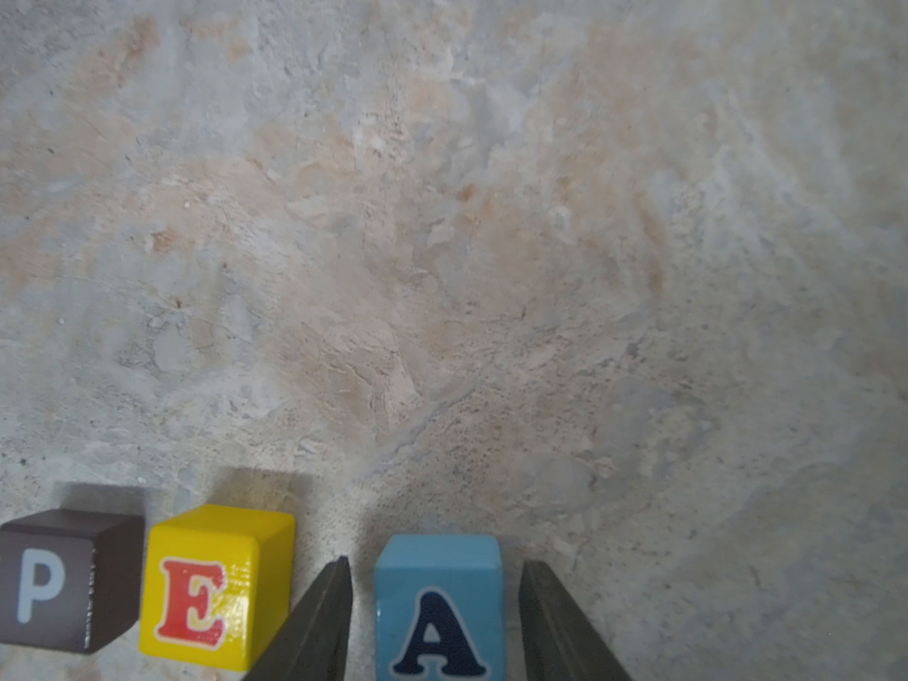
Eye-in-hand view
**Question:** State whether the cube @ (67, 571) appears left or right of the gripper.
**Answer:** Left for the cube @ (67, 571).

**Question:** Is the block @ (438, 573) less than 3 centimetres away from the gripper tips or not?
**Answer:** Yes.

